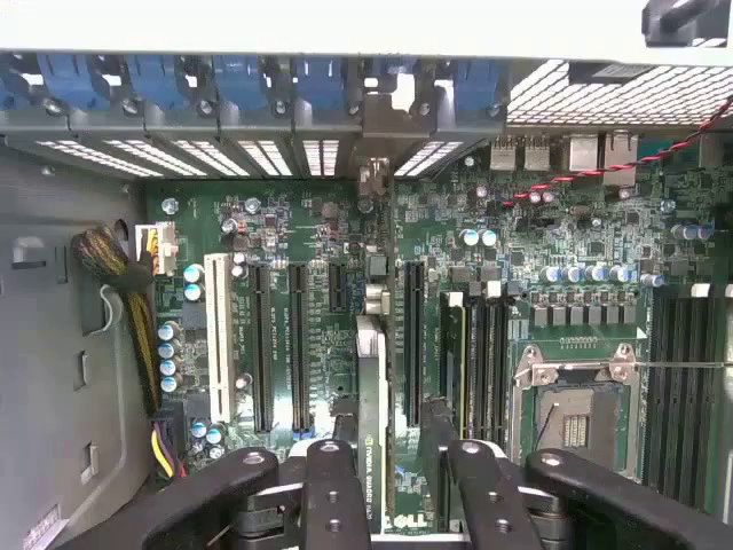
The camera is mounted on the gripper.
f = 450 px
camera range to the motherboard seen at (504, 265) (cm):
24.7
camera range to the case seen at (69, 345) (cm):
17.0
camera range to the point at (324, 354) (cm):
24.3
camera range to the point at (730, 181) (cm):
25.4
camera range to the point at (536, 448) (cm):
25.6
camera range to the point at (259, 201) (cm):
23.3
